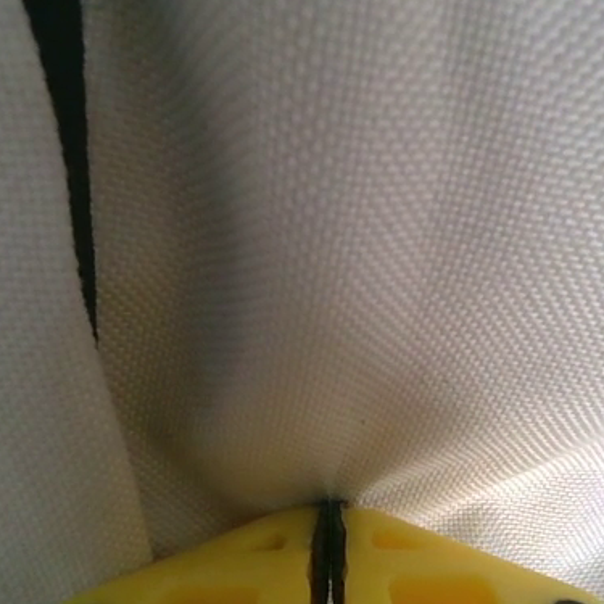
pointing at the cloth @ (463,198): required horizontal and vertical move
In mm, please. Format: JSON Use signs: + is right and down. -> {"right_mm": 14, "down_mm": -53}
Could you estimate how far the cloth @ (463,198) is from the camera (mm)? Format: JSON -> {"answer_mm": 66}
